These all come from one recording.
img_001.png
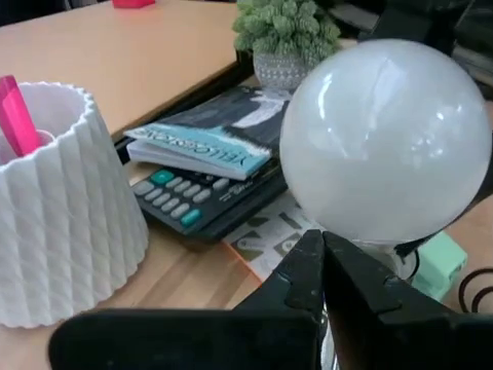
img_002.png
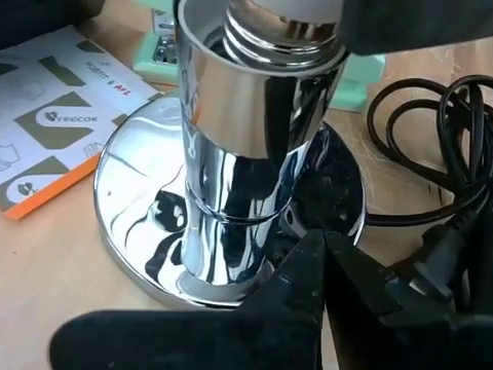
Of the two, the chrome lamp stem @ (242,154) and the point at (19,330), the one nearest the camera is the chrome lamp stem @ (242,154).
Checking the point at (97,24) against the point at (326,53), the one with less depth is the point at (326,53).
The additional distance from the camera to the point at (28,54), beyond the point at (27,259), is 4.2 cm.
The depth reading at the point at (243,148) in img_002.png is 6.7 cm.
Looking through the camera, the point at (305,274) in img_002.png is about 7.2 cm away.
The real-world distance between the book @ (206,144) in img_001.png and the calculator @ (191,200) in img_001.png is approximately 7.2 cm.
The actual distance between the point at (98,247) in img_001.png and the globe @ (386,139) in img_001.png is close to 19.2 cm.
